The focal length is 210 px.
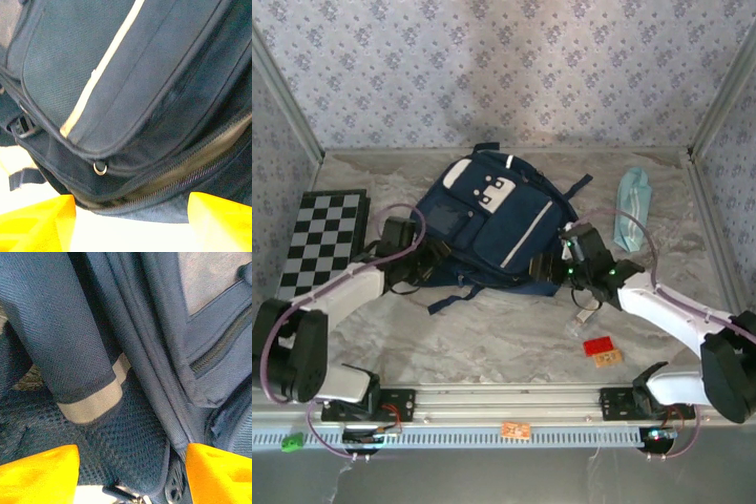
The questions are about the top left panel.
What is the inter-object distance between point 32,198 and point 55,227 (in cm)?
25.7

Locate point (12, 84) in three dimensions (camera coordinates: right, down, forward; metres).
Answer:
(-0.130, -0.047, 0.235)

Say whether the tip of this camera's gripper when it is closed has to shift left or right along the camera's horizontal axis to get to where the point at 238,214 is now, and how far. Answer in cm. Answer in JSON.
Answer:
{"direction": "right", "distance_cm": 3.6}

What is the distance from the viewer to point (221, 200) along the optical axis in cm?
8.1

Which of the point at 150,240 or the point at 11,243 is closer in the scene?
the point at 11,243

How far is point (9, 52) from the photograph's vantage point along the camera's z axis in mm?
248

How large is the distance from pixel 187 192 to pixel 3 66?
0.837 ft

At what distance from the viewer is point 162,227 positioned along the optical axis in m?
0.187

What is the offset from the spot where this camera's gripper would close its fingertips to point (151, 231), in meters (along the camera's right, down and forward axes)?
(0.021, 0.064, 0.099)

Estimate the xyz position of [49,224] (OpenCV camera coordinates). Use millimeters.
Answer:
(-25, 32, 67)

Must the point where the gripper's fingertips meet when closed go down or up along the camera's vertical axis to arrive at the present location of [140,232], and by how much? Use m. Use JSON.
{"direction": "down", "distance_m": 0.068}

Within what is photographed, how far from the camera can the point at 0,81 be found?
0.842 feet

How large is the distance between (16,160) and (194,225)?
31.2 cm

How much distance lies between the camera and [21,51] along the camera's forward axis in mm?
230

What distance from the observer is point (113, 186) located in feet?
0.524

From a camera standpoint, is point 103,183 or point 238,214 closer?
point 238,214

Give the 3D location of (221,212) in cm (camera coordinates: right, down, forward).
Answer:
(3.3, 3.0, 7.0)

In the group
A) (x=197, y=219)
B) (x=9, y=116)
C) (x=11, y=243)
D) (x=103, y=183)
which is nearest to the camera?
(x=11, y=243)

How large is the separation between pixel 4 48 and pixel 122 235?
0.863 ft

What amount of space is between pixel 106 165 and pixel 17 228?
8.9 centimetres

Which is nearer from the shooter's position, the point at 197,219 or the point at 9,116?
the point at 197,219

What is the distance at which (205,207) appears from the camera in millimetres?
75

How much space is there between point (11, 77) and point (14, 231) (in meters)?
0.210

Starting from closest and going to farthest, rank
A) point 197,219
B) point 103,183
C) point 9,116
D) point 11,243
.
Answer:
point 11,243, point 197,219, point 103,183, point 9,116

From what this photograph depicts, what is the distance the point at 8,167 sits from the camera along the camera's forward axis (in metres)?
0.335

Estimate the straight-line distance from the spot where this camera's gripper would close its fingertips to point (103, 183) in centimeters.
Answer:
7.4

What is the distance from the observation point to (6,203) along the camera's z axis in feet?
1.078
